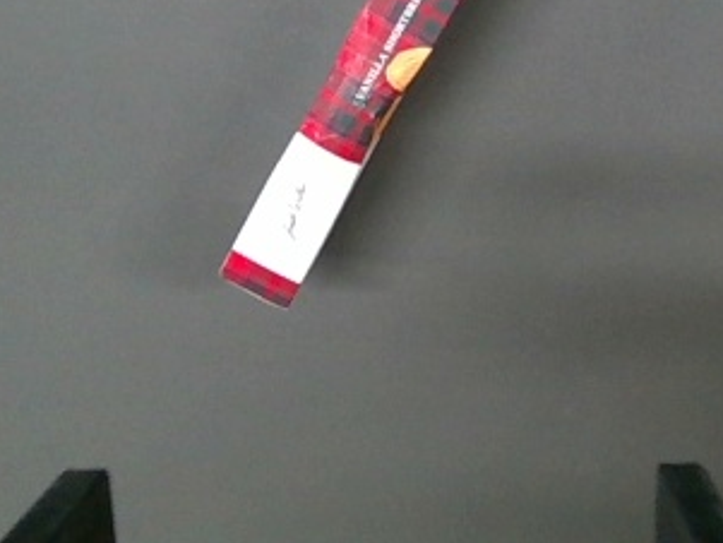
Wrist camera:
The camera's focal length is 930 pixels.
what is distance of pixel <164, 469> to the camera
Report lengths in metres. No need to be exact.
Pixel <164, 469> sits 0.64 metres from the camera.
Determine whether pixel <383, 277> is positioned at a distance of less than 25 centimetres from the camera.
No
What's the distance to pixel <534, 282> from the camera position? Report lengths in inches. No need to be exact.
Along the camera's viewing axis, pixel <534, 282> is 23 inches out.
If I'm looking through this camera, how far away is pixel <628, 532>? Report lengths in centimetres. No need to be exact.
Pixel <628, 532> is at a depth of 65 centimetres.
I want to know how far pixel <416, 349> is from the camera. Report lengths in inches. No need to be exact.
Pixel <416, 349> has a depth from the camera of 24 inches.
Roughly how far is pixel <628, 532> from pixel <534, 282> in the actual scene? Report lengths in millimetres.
The Euclidean distance from pixel <628, 532> to pixel <534, 282> measures 200 millimetres.
